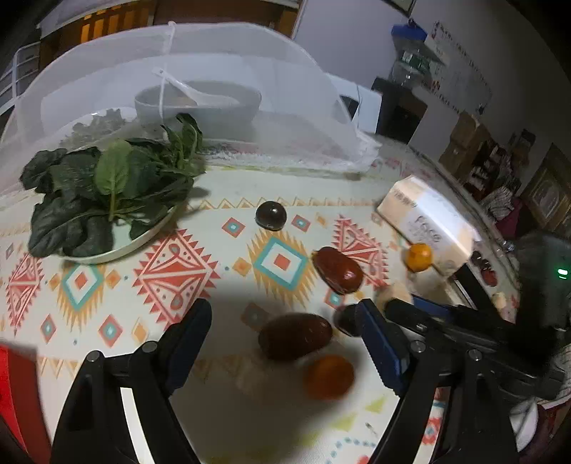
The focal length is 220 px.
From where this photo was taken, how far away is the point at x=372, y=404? 123 mm
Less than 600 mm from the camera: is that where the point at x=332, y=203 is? Yes
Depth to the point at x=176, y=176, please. 160 mm
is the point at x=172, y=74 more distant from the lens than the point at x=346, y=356 Yes
